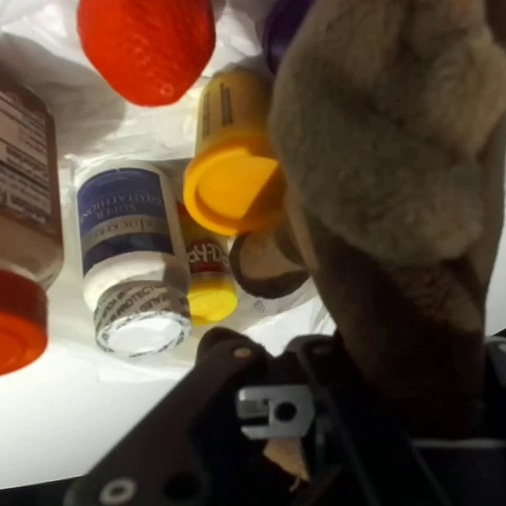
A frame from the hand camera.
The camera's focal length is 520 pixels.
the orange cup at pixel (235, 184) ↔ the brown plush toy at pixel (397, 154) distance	4.2 inches
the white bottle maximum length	3.5 inches
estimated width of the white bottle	1.7 inches
